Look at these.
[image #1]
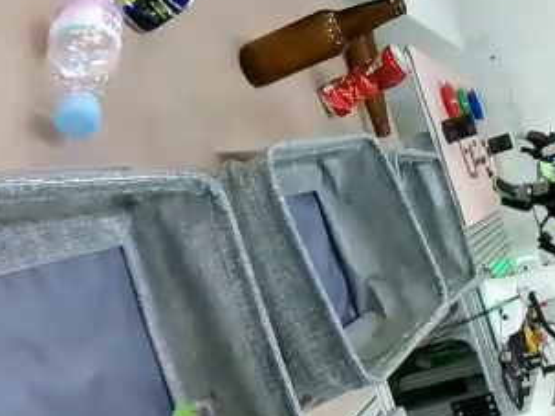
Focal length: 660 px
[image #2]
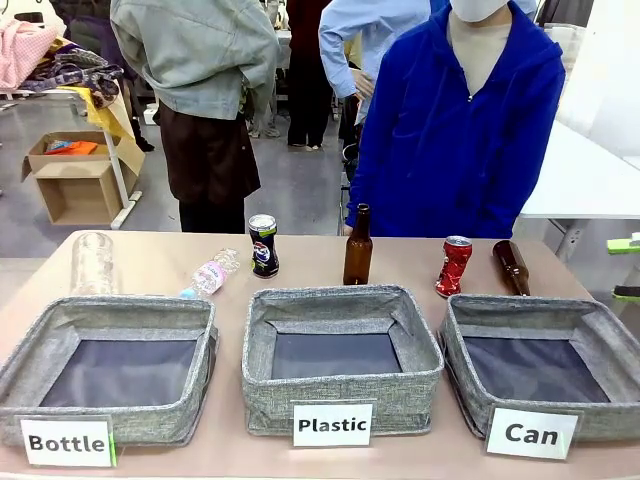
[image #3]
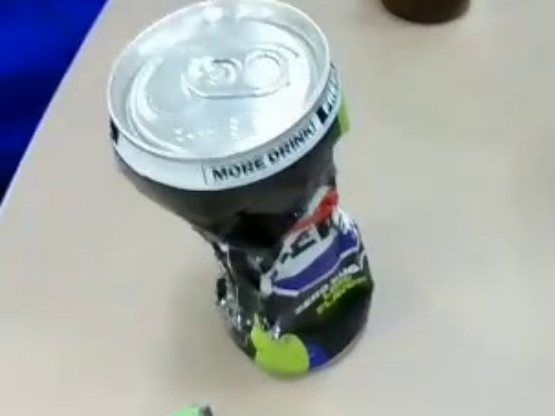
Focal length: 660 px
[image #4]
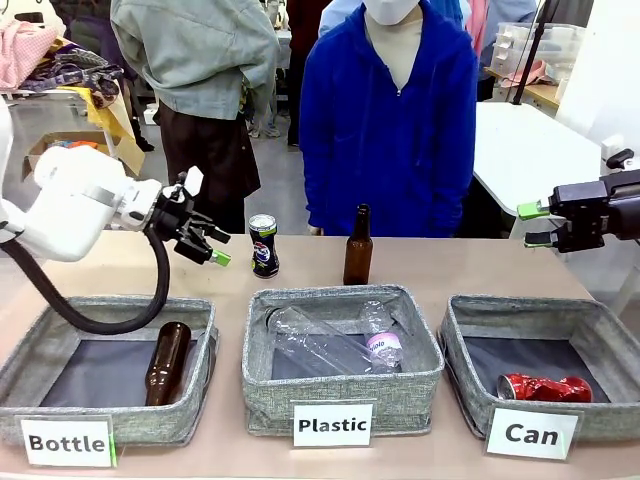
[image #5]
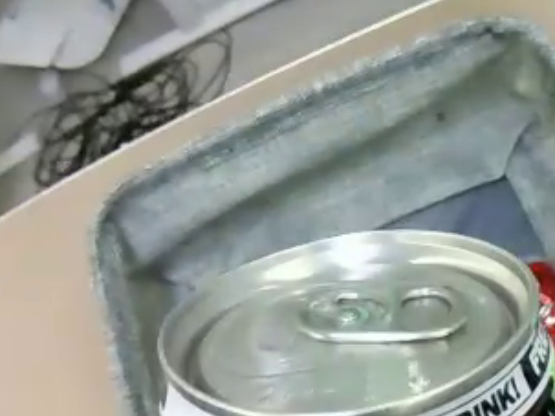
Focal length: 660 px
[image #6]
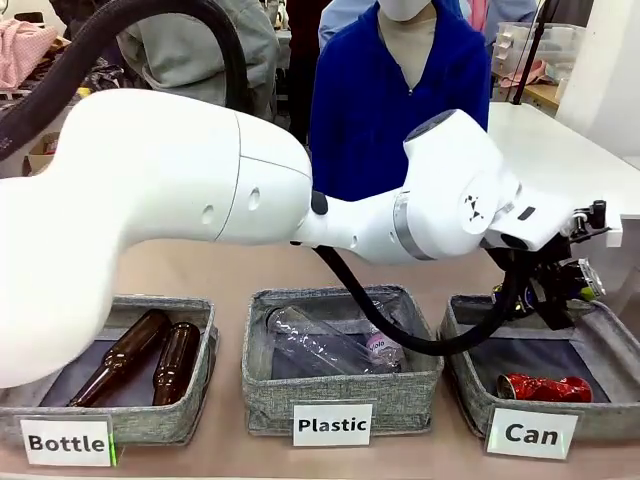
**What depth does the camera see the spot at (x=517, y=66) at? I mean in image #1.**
131.2 inches

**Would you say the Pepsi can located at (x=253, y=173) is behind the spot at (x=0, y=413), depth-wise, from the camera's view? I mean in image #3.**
No

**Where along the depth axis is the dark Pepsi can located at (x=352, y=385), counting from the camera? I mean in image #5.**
3.9 inches

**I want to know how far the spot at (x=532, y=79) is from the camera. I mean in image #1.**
130.0 inches

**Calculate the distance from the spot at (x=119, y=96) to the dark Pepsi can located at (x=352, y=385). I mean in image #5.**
61.8 inches

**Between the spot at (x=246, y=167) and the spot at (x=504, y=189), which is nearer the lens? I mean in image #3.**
The spot at (x=246, y=167)

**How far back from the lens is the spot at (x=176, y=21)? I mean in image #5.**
61.1 inches

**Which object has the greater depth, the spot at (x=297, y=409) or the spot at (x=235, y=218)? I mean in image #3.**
The spot at (x=297, y=409)

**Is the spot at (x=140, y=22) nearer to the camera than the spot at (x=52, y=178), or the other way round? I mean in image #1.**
The spot at (x=52, y=178)

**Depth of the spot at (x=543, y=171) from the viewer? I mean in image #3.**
11.1 inches

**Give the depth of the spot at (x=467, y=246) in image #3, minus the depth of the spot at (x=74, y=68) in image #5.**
-55.4 inches

